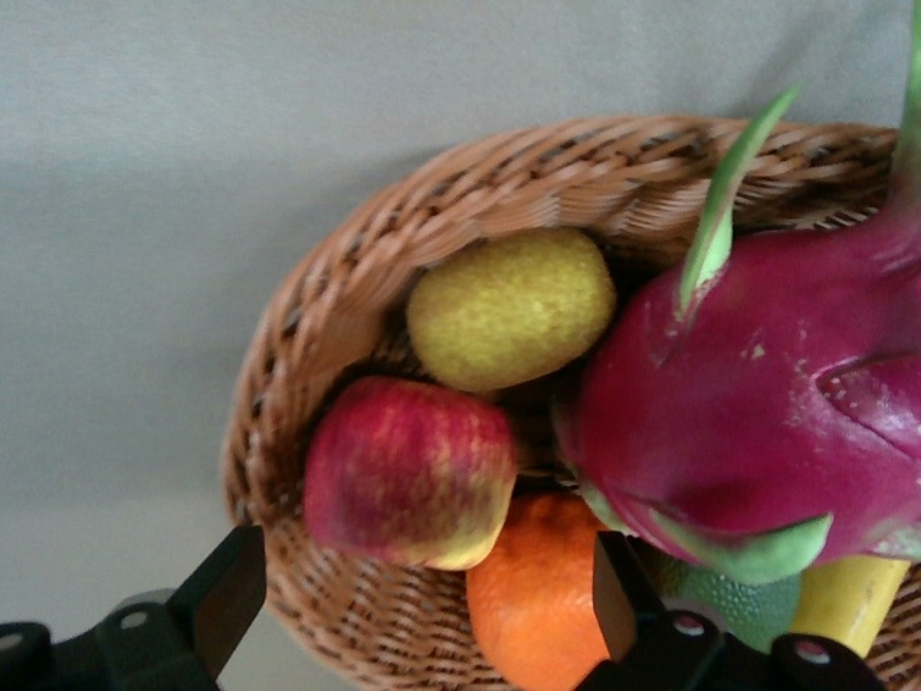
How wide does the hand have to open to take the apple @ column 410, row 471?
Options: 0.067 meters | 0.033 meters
0.067 meters

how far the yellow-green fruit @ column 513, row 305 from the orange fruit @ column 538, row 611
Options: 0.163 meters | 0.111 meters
0.111 meters

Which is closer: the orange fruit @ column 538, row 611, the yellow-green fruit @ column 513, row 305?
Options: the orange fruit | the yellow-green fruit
the yellow-green fruit

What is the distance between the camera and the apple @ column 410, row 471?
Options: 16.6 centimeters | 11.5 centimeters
16.6 centimeters

